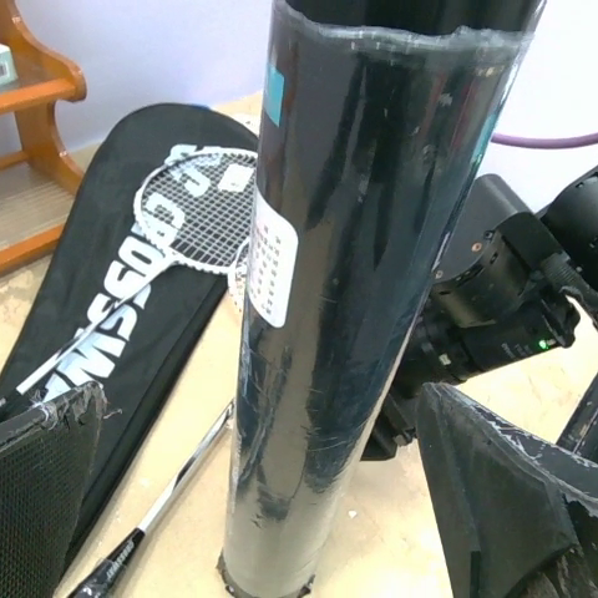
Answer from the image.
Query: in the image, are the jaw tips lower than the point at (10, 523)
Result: No.
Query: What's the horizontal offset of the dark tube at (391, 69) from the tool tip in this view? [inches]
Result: Best guess: 1.1 inches right.
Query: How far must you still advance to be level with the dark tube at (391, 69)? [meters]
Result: 0.033 meters in the pointing direction.
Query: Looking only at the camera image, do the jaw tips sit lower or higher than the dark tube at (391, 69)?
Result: In the camera image, the jaw tips appear lower than the dark tube at (391, 69).
